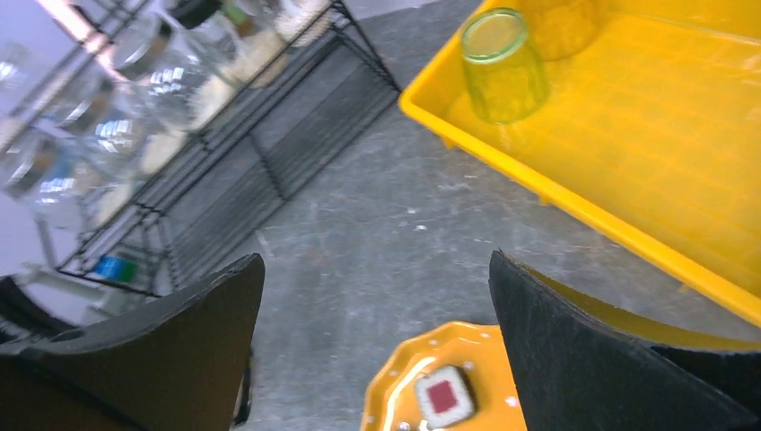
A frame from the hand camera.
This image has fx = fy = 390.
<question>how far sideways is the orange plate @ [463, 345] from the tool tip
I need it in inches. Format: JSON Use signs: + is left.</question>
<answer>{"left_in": -3.0}</answer>
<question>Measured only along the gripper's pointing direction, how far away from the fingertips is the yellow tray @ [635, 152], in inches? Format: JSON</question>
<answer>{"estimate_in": 7.3}</answer>
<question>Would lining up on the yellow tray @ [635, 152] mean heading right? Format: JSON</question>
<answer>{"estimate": true}</answer>
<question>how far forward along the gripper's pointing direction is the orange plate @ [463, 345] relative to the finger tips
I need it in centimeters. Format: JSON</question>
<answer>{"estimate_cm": 4.8}</answer>
